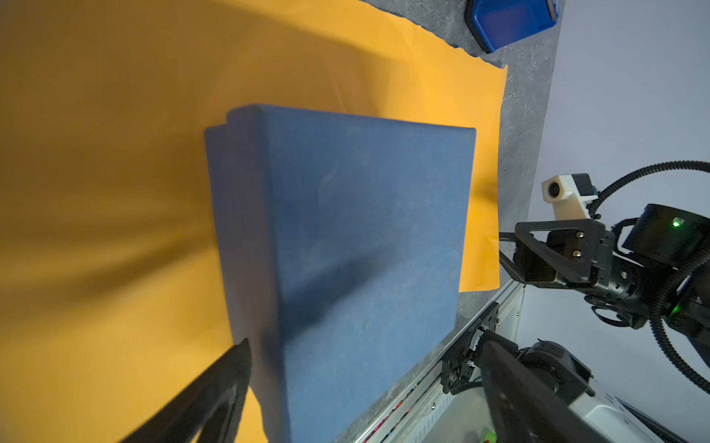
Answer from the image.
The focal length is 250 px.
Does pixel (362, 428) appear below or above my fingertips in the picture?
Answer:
Below
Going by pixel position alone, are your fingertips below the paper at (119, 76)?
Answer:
Yes
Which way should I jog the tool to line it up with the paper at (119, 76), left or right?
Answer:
left
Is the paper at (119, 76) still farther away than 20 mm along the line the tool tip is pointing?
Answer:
Yes
